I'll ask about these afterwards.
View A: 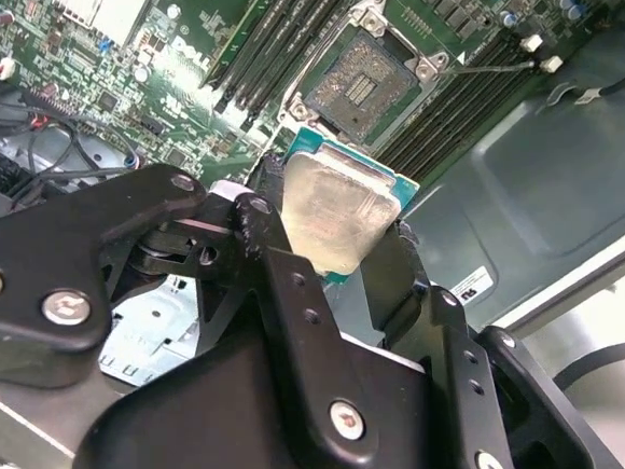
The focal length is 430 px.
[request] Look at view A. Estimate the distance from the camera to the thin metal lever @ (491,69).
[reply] 27.2 cm
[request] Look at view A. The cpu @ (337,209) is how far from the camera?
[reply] 14.6 cm
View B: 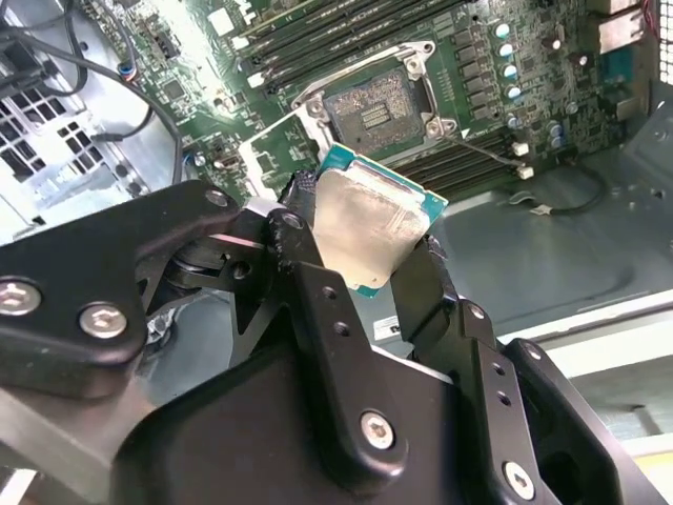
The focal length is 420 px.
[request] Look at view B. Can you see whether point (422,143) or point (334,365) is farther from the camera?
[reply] point (422,143)
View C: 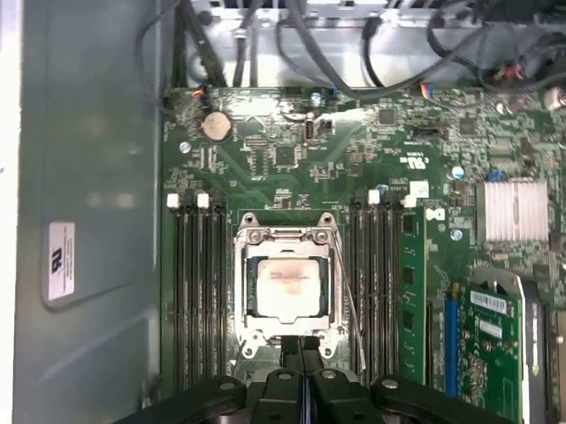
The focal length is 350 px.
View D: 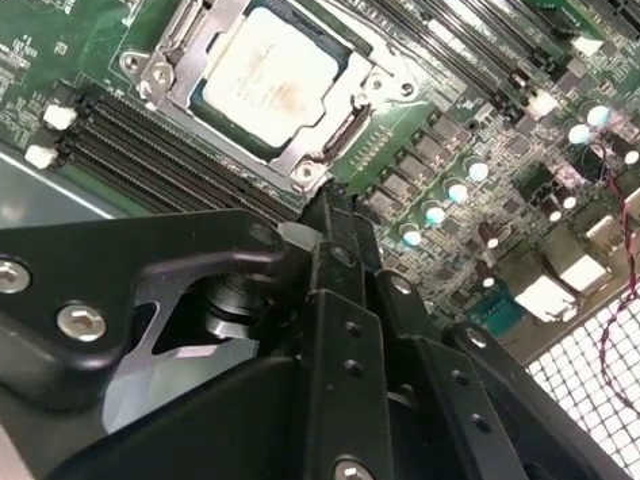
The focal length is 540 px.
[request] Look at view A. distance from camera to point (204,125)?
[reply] 30.0 cm
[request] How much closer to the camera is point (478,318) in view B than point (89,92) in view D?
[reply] 9.5 cm
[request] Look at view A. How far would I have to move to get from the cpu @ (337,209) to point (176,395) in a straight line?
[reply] 9.6 cm
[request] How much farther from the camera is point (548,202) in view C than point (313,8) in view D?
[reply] 5.3 cm
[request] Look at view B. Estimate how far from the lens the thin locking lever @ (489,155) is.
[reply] 30.7 cm
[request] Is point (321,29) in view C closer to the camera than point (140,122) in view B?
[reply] yes
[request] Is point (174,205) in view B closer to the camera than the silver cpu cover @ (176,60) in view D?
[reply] yes
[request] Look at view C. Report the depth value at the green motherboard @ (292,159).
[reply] 25.2 cm
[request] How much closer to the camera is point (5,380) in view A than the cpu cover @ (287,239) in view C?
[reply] 18.9 cm
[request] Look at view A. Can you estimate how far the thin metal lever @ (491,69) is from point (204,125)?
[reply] 19.4 cm
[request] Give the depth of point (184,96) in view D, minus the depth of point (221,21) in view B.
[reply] -5.3 cm
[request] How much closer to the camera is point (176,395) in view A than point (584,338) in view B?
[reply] 14.9 cm
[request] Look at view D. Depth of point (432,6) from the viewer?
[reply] 19.8 cm
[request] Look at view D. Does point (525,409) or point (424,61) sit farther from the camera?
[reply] point (424,61)
